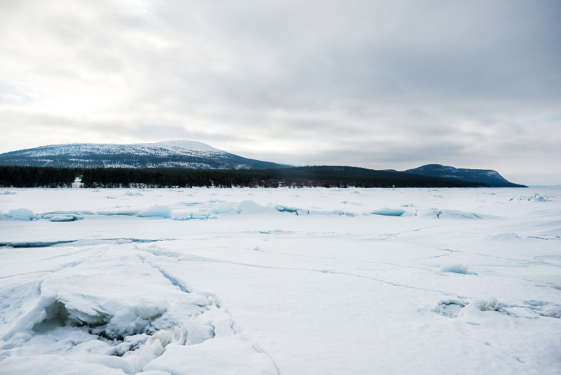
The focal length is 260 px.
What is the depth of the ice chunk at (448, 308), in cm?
257.2
